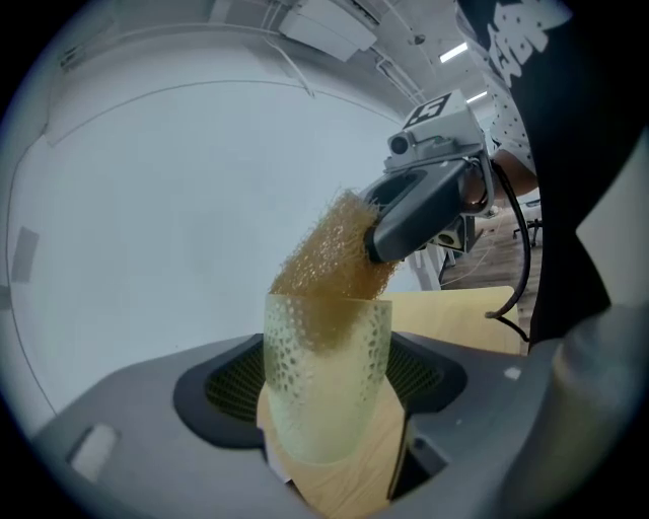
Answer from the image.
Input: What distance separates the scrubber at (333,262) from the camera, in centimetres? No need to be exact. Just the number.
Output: 8
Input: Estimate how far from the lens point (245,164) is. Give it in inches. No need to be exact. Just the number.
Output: 21
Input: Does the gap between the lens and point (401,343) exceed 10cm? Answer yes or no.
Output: No.
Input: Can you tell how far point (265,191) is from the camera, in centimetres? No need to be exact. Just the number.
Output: 57
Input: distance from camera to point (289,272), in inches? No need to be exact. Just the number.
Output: 3
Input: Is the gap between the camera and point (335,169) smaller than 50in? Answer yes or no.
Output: Yes.
